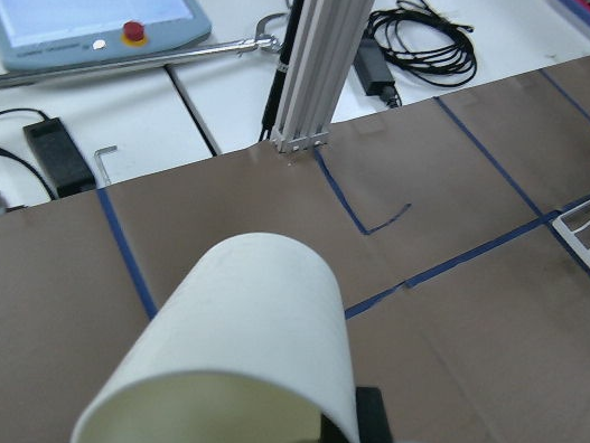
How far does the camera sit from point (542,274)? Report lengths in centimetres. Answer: 59.4
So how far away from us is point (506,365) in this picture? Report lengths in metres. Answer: 0.525
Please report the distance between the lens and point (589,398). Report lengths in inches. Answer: 20.7
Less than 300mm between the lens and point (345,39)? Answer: no
